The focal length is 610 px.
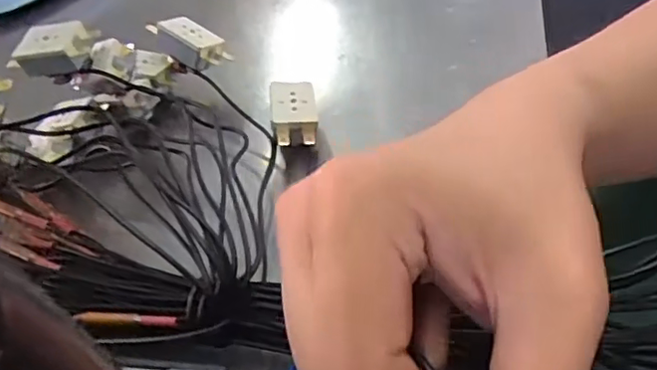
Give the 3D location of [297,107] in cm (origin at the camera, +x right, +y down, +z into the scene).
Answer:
(-1.8, -4.5, 35.6)

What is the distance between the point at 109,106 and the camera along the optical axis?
39.1cm

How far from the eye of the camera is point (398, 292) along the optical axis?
134 millimetres

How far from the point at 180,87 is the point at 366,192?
30.5 centimetres

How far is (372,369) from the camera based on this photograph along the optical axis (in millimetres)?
128

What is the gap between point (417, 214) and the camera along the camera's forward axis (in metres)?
0.142

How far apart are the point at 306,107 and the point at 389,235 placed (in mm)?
229

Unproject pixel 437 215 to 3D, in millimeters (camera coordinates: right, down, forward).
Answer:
(26, 7, 143)

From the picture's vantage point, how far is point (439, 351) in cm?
15.7

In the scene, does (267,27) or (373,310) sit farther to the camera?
(267,27)

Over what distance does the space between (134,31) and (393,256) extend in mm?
594

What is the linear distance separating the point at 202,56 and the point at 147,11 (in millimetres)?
309

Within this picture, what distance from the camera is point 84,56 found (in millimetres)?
353

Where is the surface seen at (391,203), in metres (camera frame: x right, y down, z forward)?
(0.015, 0.004, 0.140)

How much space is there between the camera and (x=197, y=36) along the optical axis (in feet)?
1.315

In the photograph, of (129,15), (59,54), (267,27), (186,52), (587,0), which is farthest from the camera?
(267,27)

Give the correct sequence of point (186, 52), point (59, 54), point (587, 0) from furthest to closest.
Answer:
1. point (587, 0)
2. point (186, 52)
3. point (59, 54)

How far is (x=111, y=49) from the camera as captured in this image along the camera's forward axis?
36.2 cm

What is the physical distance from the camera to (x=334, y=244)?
5.39 inches

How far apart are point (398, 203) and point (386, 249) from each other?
0.012m

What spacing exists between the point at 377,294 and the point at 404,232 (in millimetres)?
16

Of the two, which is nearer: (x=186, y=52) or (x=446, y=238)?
(x=446, y=238)

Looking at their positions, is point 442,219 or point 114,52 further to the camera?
point 114,52
